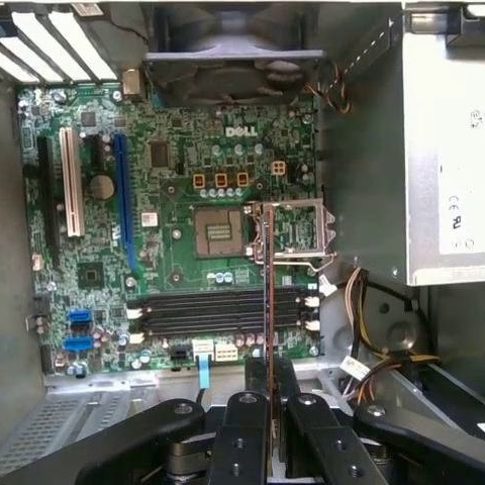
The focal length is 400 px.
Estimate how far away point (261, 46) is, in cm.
19.6
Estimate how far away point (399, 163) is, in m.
0.21
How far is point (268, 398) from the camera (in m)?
0.12
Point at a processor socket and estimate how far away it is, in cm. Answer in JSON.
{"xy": [219, 229], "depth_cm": 34.3}
